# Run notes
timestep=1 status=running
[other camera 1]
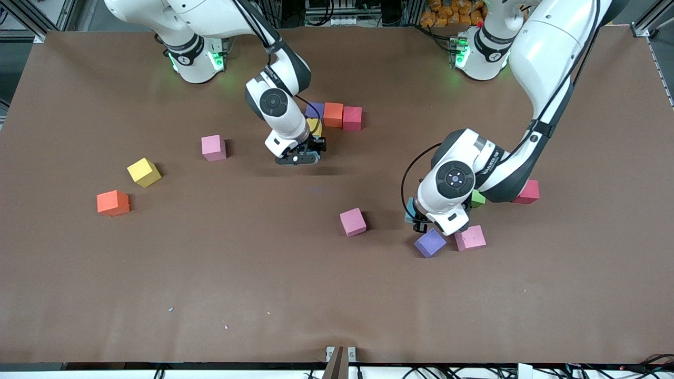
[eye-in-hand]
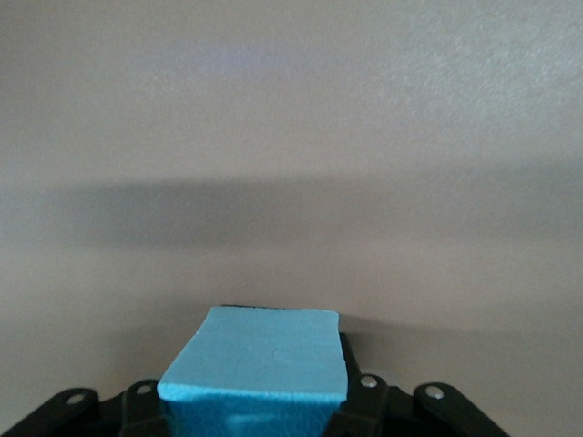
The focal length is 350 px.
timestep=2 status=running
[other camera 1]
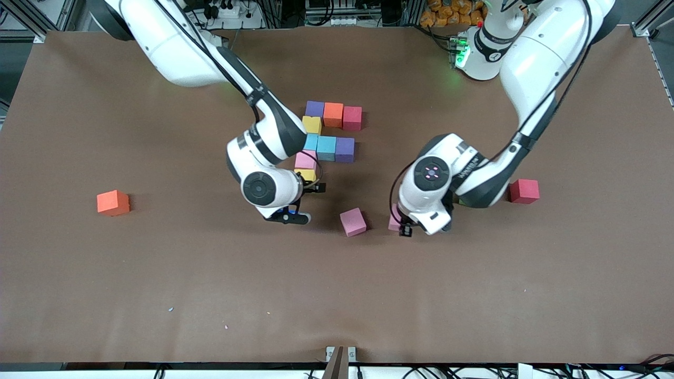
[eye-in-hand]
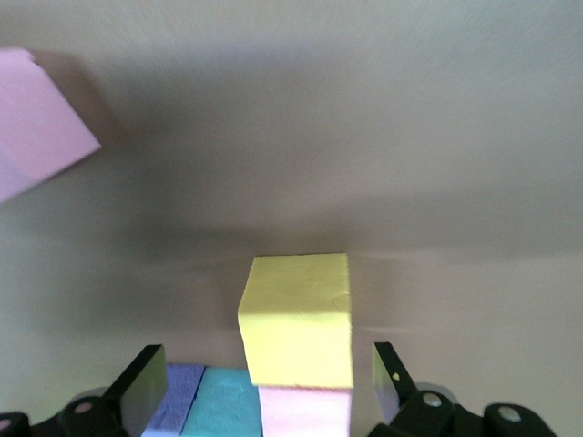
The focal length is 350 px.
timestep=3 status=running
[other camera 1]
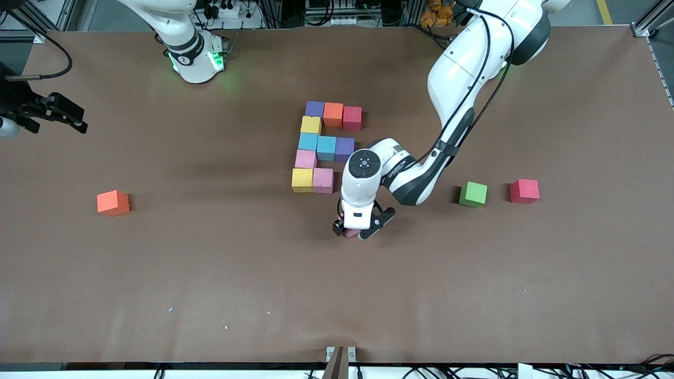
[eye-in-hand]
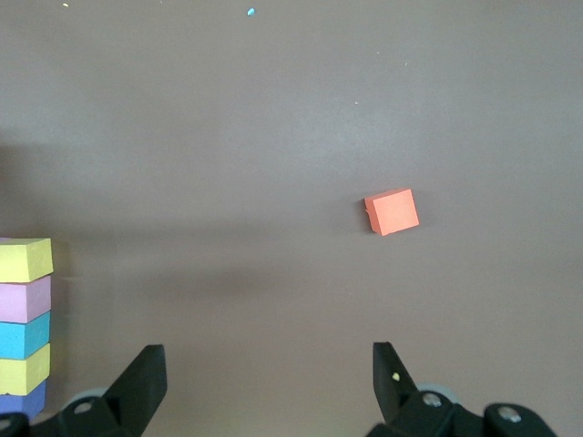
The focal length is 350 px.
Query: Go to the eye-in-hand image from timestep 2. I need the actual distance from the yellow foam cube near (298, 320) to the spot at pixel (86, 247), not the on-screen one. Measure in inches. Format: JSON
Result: {"estimate_in": 6.8}
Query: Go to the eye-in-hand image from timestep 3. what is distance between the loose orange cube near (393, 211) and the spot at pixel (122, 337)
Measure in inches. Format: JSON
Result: {"estimate_in": 20.3}
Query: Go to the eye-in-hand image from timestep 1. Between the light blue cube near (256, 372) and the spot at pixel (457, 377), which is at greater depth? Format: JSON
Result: {"estimate": "spot at pixel (457, 377)"}
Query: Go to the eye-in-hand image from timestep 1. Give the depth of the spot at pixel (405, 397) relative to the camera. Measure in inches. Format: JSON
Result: {"estimate_in": 4.4}
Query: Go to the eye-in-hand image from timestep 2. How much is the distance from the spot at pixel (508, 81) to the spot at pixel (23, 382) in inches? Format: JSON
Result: {"estimate_in": 18.7}
